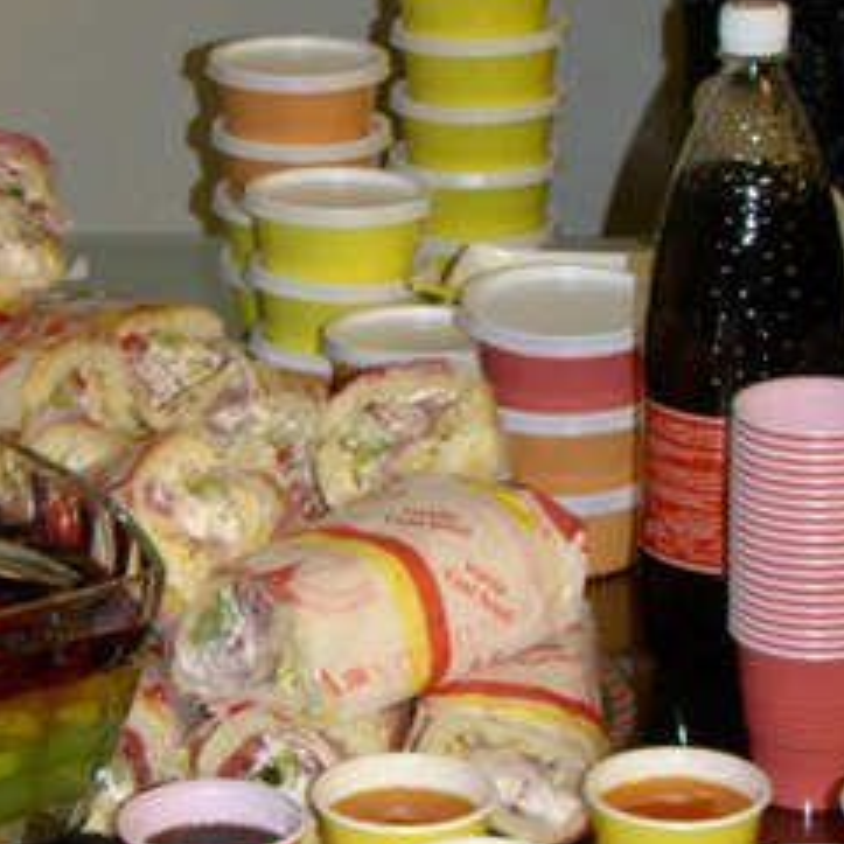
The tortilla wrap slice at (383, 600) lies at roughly 5.4 ft from the camera.
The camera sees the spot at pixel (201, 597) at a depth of 5.4 ft.
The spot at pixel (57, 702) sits 5.2 ft from the camera.
